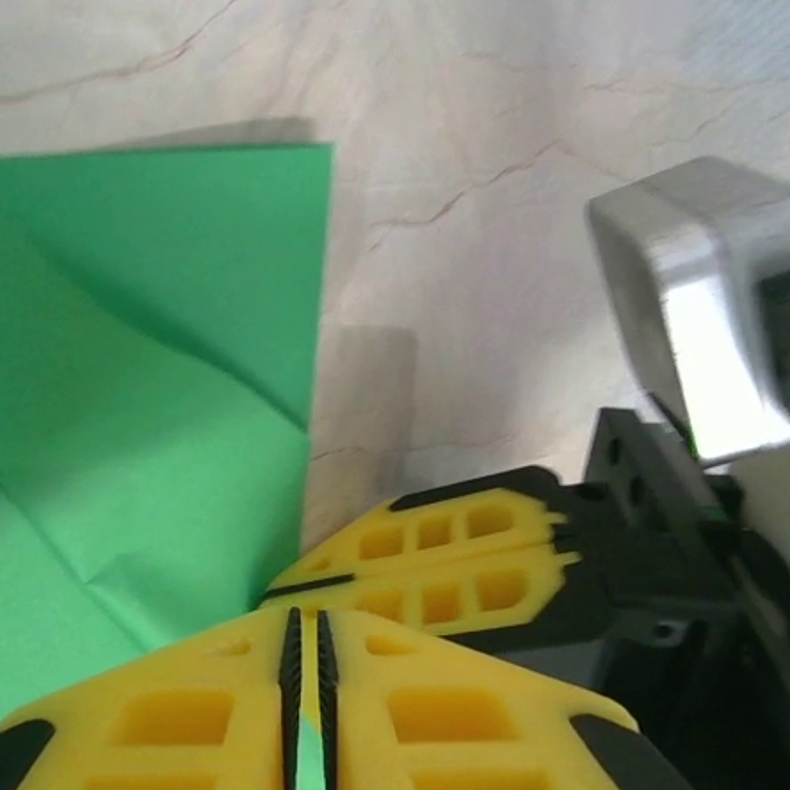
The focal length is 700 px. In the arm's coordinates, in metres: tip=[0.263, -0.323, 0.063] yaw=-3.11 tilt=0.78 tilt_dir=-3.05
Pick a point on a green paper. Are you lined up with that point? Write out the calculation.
Green paper: at (66, 415)
Where the gripper would land if lowered straight down: (134, 516)
Offset right in the picture ~ -0.009 m
Offset up in the picture ~ 0.023 m
Picture right, in the arm's axes = (cos(yaw), sin(yaw)) = (cos(-3.11), sin(-3.11)) = (-1.000, -0.032)
Picture up, in the arm's axes = (-sin(yaw), cos(yaw)) = (0.032, -1.000)
Move = offset right * picture right + offset up * picture up = -0.009 * (-1.000, -0.032) + 0.023 * (0.032, -1.000) = (0.010, -0.023) m
Target = tip + move = (0.263, -0.323) + (0.010, -0.023) = (0.273, -0.346) m
Distance to move = sqrt(0.010**2 + (-0.023)**2) = 0.025 m
Lined up (within 0.02 m)? 0.025 >= 0.02, so no
